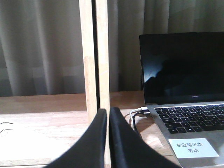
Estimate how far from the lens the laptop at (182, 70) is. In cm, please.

51.7 cm.

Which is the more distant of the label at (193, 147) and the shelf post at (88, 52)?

The label.

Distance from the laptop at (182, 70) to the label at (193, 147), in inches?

9.7 in.

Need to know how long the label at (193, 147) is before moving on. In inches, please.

3.1 in.

